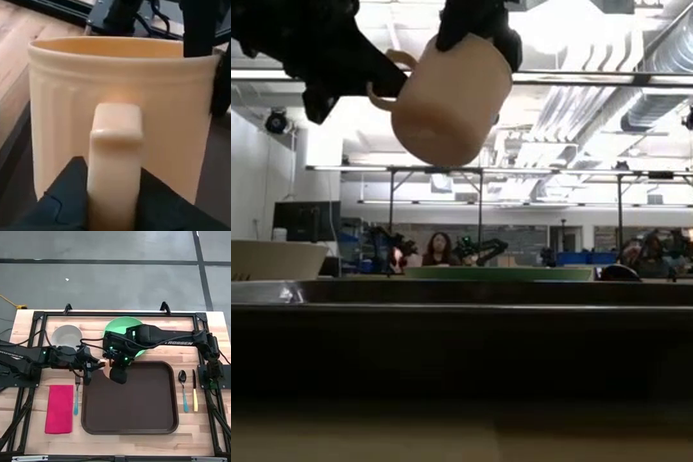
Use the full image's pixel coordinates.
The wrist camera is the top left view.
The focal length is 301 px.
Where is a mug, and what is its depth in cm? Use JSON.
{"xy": [123, 129], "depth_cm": 8.1}
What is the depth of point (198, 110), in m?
0.12
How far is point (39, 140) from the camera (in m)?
0.13
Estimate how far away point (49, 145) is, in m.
0.12
